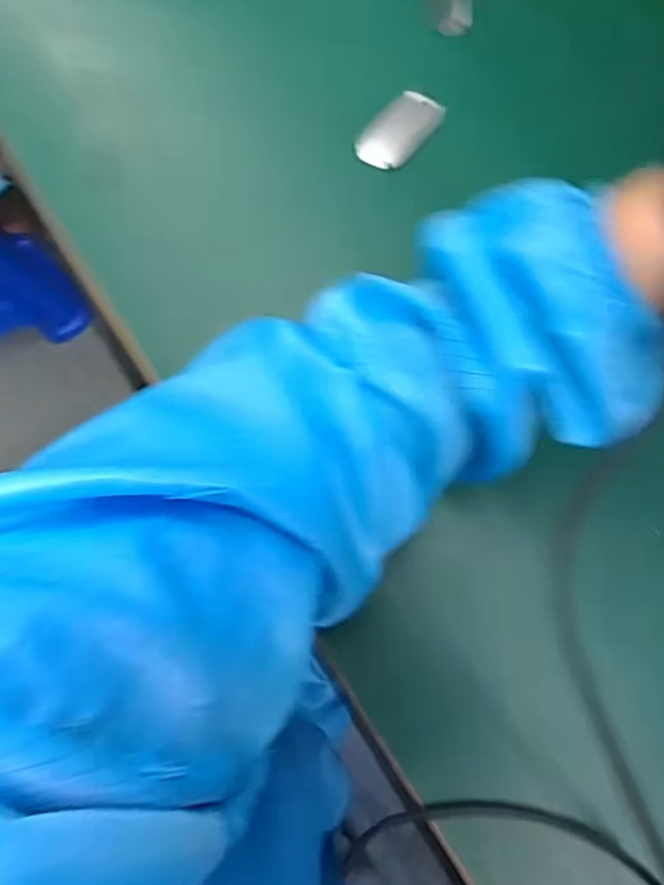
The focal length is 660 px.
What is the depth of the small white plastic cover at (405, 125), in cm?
40.5
